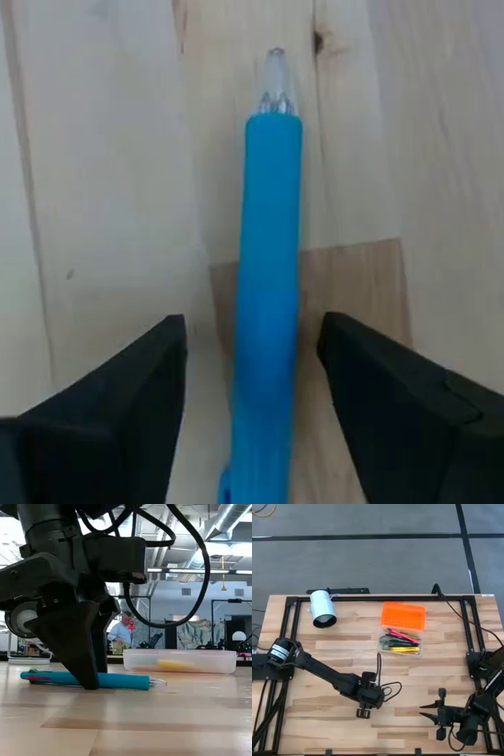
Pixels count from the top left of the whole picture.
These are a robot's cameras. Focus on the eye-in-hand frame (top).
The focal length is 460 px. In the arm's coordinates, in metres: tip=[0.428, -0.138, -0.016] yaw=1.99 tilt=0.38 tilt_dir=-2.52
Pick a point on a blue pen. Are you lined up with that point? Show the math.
Blue pen: pixel (269, 266)
Going straight down, the gripper lands at: (262, 335)
Offset right in the image ≈ 0.001 m
Offset up in the image ≈ 0.017 m
Image right, in the arm's axes = (cos(yaw), sin(yaw)) = (cos(1.99), sin(1.99)) = (-0.407, 0.913)
Image up, in the arm's axes = (-sin(yaw), cos(yaw)) = (-0.913, -0.407)
Move = offset right × image right + offset up × image up = 0.001 × (-0.407, 0.913) + 0.017 × (-0.913, -0.407) = (-0.016, -0.006) m
Target = tip + move = (0.428, -0.138) + (-0.016, -0.006) = (0.412, -0.144) m
Length of the move = √((-0.016)² + (-0.006)²) = 0.017 m
Lined up (within 0.02 m)? 0.017 < 0.02, so yes
